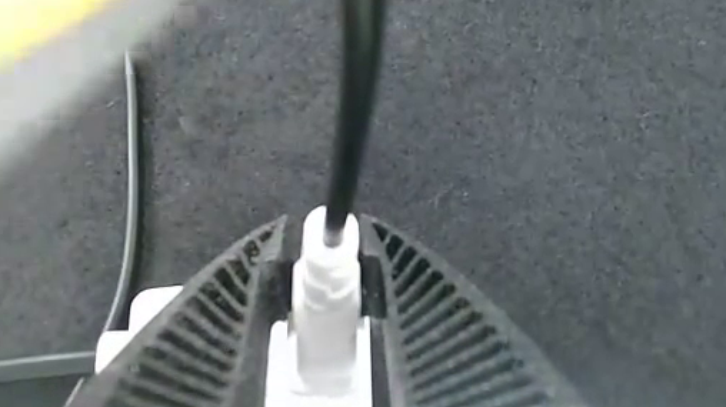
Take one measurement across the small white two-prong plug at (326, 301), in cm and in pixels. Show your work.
True span ≈ 1.2 cm
Edge pixels: (292, 299), (360, 304)
Apparent span = √((360 - 292)² + (304 - 299)²) = 68 px
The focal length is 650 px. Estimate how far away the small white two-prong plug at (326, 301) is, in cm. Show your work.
Distance from the camera = focal length × true span / apparent span = 650 × 1.2 / 68 = 11.5 cm
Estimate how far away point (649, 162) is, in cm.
16.7
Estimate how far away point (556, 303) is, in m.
0.154
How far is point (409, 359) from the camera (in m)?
0.090
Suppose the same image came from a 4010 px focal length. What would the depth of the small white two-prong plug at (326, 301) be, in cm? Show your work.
Distance from the camera = focal length × true span / apparent span = 4010 × 1.2 / 68 = 70.8 cm
